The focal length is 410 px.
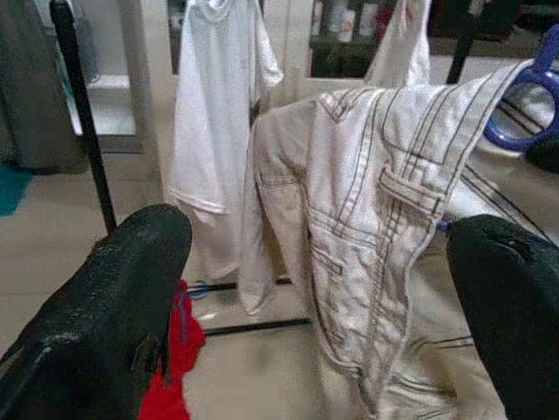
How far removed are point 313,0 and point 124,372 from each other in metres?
1.059

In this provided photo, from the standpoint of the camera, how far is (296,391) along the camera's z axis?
89.6 cm

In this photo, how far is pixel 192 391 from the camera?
88.1cm

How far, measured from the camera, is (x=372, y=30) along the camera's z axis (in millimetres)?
1074

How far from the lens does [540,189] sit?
215mm

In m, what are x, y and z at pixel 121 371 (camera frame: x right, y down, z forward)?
(-0.024, 0.025, 0.064)

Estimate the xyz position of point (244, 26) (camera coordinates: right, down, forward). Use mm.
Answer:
(-59, -306, 673)

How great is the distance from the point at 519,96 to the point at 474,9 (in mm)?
557

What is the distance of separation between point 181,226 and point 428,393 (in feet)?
1.027

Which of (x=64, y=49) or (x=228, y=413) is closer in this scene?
(x=64, y=49)

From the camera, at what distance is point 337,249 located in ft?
1.073

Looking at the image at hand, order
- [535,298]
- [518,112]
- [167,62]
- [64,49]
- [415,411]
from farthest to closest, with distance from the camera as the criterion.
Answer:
1. [167,62]
2. [64,49]
3. [415,411]
4. [518,112]
5. [535,298]

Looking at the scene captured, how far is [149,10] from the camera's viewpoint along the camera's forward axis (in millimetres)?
778

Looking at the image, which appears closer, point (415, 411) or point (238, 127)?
point (415, 411)

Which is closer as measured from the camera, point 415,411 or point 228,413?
point 415,411

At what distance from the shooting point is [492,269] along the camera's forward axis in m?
0.081

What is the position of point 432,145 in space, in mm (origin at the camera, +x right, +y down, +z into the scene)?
(92, -39, 244)

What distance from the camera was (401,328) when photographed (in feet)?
0.970

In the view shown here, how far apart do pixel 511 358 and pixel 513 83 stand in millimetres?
187

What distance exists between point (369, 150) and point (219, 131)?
438 millimetres

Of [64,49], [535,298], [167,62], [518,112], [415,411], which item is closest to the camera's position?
[535,298]

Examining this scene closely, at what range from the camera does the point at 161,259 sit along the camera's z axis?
0.080 metres

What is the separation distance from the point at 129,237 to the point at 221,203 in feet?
2.051
